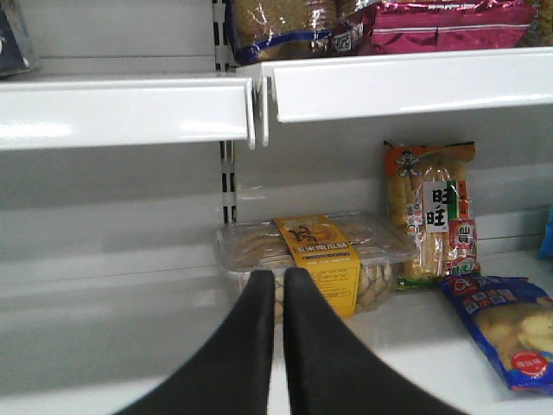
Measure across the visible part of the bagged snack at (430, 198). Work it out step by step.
Real span: about 18.9 cm
Edge pixels: (429, 147), (434, 284)
Apparent span = sqrt((434 - 429)^2 + (284 - 147)^2) = 137 px
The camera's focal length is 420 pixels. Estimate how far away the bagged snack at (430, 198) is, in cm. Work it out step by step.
Distance from the camera = focal length * real span / apparent span = 420 * 18.9 / 137 = 57.9 cm
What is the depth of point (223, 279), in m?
0.626
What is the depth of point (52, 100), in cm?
20.7
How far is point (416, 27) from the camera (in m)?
0.316
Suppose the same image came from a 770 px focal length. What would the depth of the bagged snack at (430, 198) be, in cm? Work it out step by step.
Distance from the camera = focal length * real span / apparent span = 770 * 18.9 / 137 = 106.2 cm
